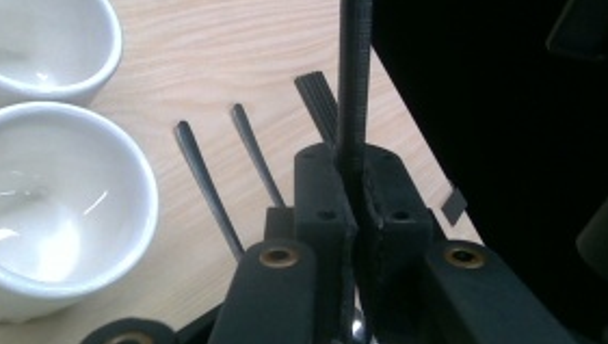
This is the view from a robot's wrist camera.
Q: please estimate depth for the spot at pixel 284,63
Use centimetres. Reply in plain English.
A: Close to 35.6 cm.
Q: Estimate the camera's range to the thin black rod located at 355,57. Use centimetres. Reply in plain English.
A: The camera is 9.1 cm from the thin black rod located at 355,57.
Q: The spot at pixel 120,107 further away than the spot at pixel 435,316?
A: Yes
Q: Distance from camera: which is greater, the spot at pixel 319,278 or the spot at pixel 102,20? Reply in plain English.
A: The spot at pixel 102,20 is the farther one.
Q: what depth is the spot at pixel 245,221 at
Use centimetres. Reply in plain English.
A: Close to 27.6 cm.
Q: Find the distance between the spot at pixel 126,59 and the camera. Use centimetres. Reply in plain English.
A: Maybe 26.1 cm.
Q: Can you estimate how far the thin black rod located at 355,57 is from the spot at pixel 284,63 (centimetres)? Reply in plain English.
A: Approximately 27.3 cm.
